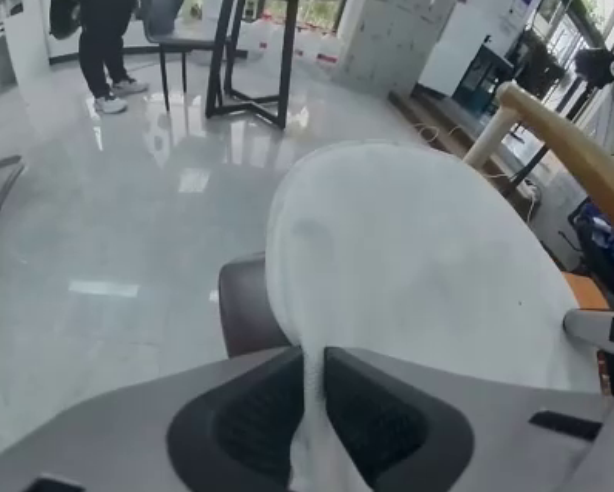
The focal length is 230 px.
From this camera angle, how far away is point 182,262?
77.5 cm

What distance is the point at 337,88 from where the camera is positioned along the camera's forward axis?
2266 millimetres

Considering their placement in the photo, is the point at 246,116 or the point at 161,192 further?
the point at 246,116

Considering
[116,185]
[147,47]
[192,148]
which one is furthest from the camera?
[147,47]

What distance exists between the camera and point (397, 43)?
198.9 cm

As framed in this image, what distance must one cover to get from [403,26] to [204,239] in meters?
2.926

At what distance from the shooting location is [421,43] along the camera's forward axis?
77.62 inches

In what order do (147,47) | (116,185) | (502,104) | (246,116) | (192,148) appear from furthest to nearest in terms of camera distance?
(147,47)
(246,116)
(192,148)
(116,185)
(502,104)

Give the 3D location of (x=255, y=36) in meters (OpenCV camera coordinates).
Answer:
(-0.592, -2.303, 1.993)

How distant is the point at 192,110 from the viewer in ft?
4.469

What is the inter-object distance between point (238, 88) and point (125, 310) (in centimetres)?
192.3

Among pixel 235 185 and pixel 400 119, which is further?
pixel 400 119

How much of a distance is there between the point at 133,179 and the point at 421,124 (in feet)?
7.841

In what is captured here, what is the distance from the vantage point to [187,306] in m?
0.699

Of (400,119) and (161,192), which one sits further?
(400,119)

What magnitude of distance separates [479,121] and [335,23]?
222.7 centimetres

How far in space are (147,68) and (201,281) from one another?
2.518 m

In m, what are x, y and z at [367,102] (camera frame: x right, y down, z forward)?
(0.650, -1.538, 2.201)

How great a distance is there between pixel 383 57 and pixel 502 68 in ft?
6.728

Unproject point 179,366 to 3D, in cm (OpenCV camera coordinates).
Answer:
(-36.8, 35.3, 59.9)

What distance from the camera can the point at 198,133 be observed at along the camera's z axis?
1.214 meters

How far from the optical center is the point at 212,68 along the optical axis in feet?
3.541

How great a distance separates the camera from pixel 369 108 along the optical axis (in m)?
2.094
